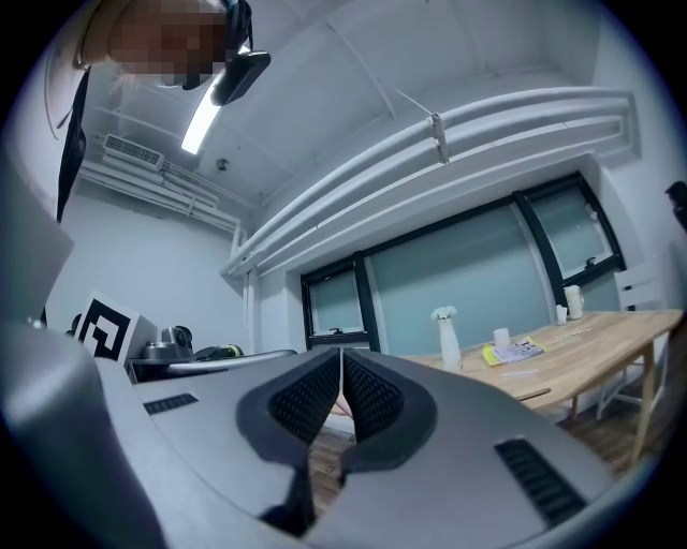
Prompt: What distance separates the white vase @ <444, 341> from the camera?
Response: The camera is 27.9 inches from the white vase @ <444, 341>.

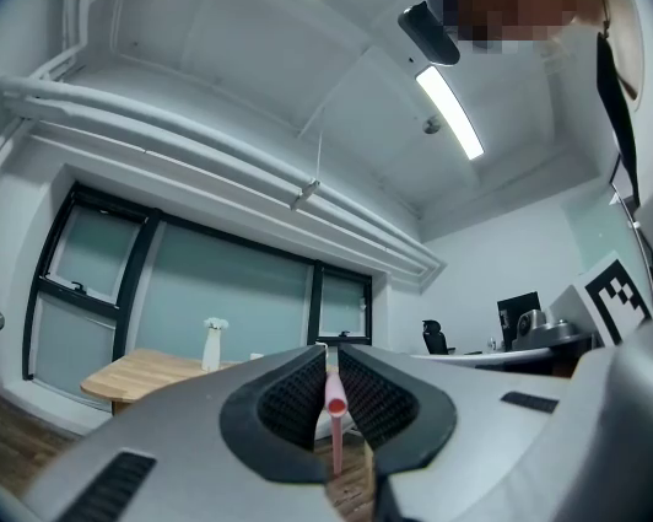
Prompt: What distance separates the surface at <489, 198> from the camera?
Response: The camera is 88.3 inches from the surface at <489, 198>.

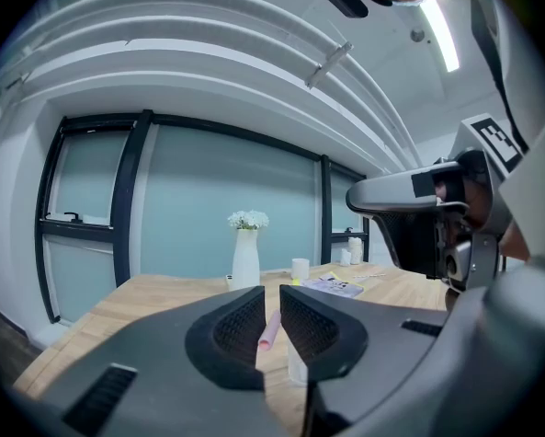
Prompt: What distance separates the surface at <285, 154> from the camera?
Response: The camera is 48.8 inches from the surface at <285, 154>.

